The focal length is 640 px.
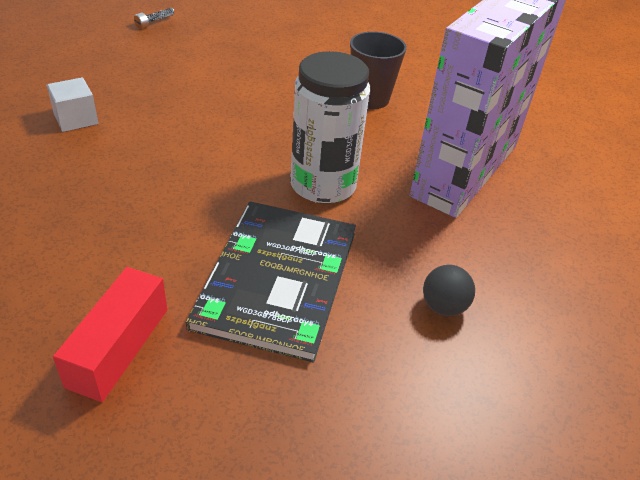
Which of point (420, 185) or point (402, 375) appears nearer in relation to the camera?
point (402, 375)

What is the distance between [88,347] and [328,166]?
0.303 m

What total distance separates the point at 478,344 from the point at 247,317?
213 mm

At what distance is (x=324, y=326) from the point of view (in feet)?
1.935

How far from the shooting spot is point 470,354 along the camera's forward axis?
0.580 metres

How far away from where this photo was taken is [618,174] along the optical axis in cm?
79.8

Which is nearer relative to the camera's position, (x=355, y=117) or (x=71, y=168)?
(x=355, y=117)

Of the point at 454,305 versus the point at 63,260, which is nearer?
the point at 454,305

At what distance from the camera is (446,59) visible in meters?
0.613

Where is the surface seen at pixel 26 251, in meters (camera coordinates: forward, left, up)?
(0.633, 0.290, -0.011)

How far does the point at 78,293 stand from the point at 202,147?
0.255m

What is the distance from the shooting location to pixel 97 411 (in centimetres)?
51.2

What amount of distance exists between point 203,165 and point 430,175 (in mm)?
263

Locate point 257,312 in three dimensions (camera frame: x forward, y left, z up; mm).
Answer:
(580, 57, -66)

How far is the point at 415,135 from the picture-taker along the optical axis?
0.829 metres

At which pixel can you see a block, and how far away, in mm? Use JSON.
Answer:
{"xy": [72, 104], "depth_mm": 762}

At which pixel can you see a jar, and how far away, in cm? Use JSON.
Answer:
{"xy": [328, 125], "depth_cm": 63.9}

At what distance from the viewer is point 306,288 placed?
1.986 feet

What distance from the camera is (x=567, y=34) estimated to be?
1.081m
